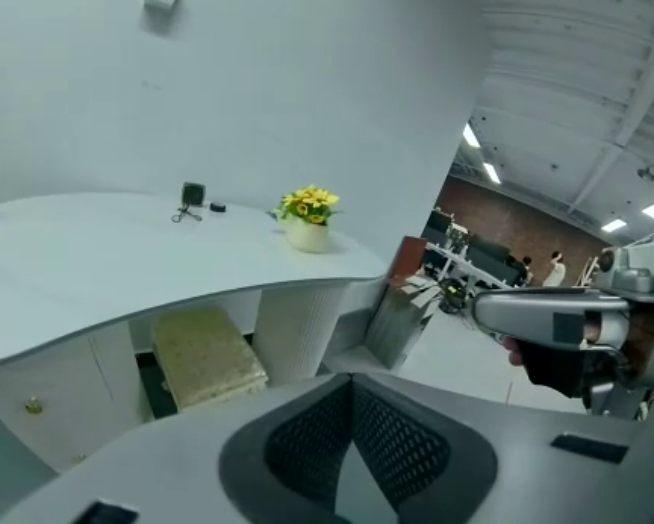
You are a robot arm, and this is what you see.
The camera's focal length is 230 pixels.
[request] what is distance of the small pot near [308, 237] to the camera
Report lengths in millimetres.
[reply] roughly 585 mm
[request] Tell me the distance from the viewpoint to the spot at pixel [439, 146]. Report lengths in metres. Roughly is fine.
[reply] roughly 1.38 m
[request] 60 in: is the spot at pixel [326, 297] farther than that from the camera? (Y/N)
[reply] N
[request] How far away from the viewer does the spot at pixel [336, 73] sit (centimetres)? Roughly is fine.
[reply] roughly 75 cm
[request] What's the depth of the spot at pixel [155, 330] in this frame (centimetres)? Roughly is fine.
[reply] roughly 60 cm
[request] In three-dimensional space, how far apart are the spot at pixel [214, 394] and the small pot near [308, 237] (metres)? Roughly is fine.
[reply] roughly 0.47 m
